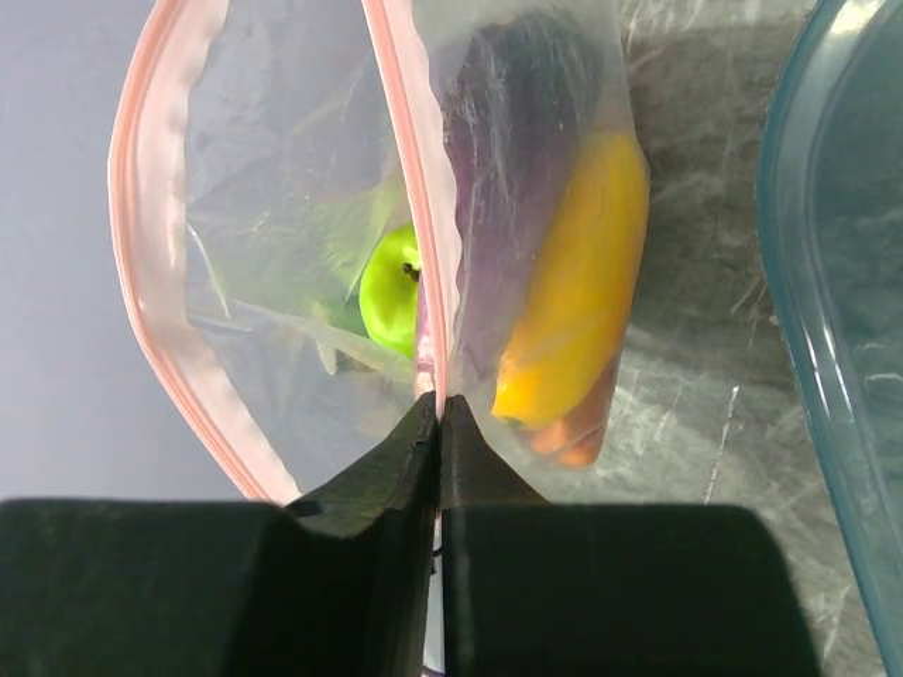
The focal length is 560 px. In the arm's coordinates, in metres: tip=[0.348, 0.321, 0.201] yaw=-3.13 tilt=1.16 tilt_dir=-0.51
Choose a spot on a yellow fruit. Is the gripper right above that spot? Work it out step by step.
Yellow fruit: pixel (569, 332)
Going straight down, the gripper lands at: (856, 301)
Gap right in the picture ~ -0.043 m
Gap up in the picture ~ -0.010 m
Picture right, in the arm's axes = (cos(yaw), sin(yaw)) = (cos(-3.13), sin(-3.13)) = (-1.000, -0.012)
Picture up, in the arm's axes = (-sin(yaw), cos(yaw)) = (0.012, -1.000)
Move = gap right * picture right + gap up * picture up = -0.043 * (-1.000, -0.012) + (-0.010) * (0.012, -1.000) = (0.043, 0.011) m
New position = tip + move = (0.348, 0.321) + (0.043, 0.011) = (0.391, 0.332) m
Length of the move = sqrt(0.043**2 + 0.011**2) = 0.044 m
Lined up (within 0.02 m)? 0.044 >= 0.02, so no
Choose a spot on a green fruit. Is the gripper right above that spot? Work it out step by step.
Green fruit: pixel (390, 278)
Going straight down, the gripper lands at: (856, 301)
Gap right in the picture ~ -0.137 m
Gap up in the picture ~ -0.007 m, ignoring height (the point only appears above the landing spot because of the viewpoint)
Picture right, in the arm's axes = (cos(yaw), sin(yaw)) = (cos(-3.13), sin(-3.13)) = (-1.000, -0.012)
Picture up, in the arm's axes = (-sin(yaw), cos(yaw)) = (0.012, -1.000)
Move = gap right * picture right + gap up * picture up = -0.137 * (-1.000, -0.012) + (-0.007) * (0.012, -1.000) = (0.137, 0.009) m
New position = tip + move = (0.348, 0.321) + (0.137, 0.009) = (0.485, 0.330) m
Length of the move = sqrt(0.137**2 + 0.009**2) = 0.137 m
Lined up (within 0.02 m)? 0.137 >= 0.02, so no
